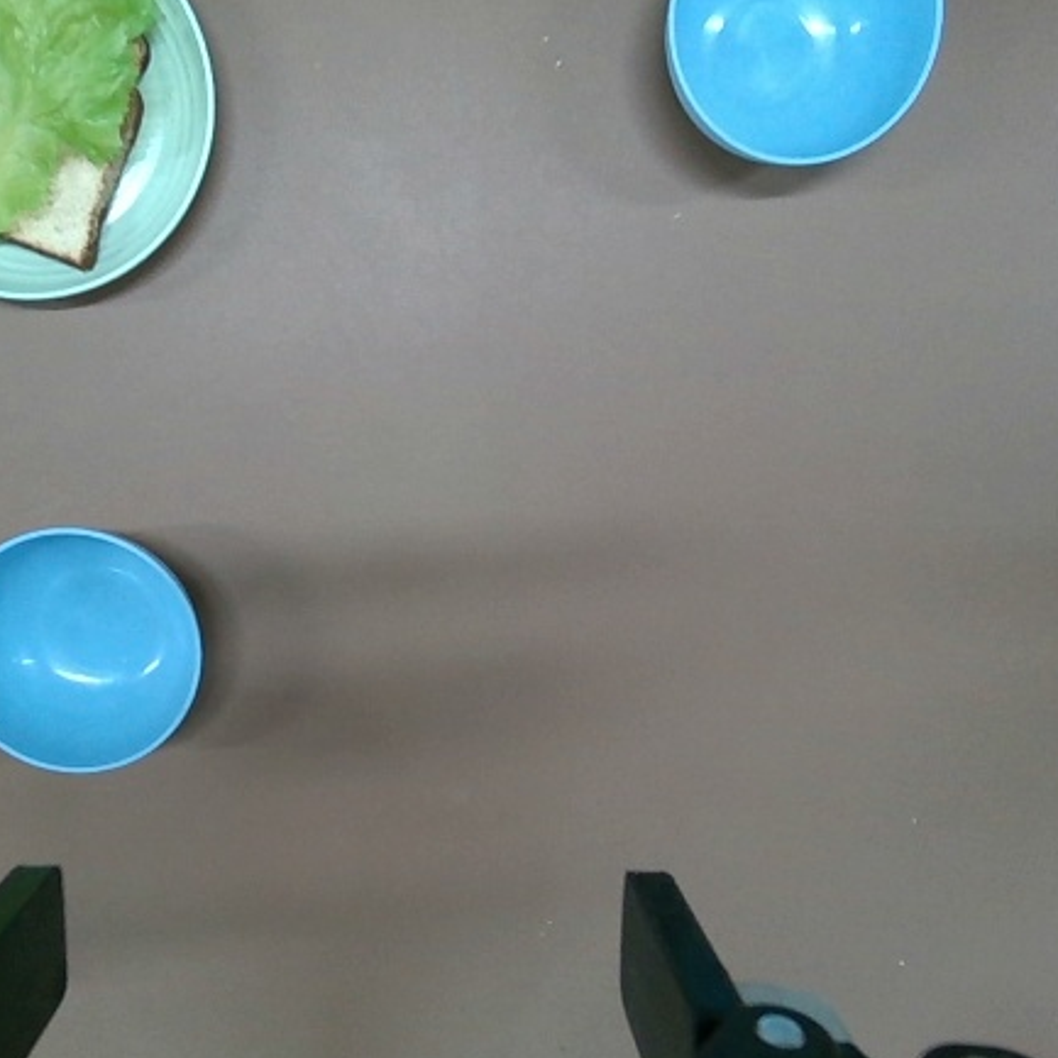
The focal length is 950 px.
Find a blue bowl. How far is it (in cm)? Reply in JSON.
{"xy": [800, 35], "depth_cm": 49.4}
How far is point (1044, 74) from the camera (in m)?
0.51
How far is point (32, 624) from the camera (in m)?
0.53
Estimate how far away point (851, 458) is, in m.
0.54
